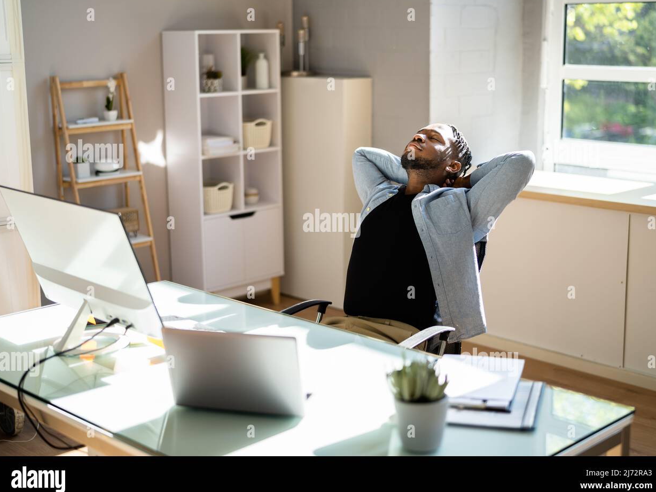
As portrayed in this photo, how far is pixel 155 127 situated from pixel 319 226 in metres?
1.10

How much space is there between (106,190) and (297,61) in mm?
1422

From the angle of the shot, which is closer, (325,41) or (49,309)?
(49,309)

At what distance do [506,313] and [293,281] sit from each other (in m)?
1.47

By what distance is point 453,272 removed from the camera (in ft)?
8.44

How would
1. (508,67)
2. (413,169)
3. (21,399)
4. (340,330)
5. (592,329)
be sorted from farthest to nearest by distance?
1. (508,67)
2. (592,329)
3. (413,169)
4. (340,330)
5. (21,399)

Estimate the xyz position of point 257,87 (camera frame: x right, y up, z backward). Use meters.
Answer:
(-0.41, 0.91, -4.63)

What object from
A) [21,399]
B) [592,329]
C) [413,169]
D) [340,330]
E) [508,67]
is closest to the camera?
[21,399]

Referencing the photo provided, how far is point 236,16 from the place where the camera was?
15.7ft

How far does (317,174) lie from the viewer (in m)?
4.69

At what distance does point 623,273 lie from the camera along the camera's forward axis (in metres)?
3.59

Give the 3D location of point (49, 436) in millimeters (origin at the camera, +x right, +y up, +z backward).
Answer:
(-1101, -755, -3169)

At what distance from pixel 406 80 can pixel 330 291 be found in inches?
51.8

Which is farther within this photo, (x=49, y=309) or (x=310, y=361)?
(x=49, y=309)

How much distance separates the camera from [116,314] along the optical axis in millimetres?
2072

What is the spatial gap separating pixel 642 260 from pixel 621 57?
1.28 meters

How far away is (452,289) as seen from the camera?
2.58 meters

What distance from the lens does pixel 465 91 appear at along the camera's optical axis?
4.31 metres

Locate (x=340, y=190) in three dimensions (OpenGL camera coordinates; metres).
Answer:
(0.07, 0.31, -4.55)

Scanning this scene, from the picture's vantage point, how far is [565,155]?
451 centimetres

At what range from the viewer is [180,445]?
160 centimetres

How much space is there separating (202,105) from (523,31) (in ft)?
6.23

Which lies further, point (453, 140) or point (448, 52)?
point (448, 52)
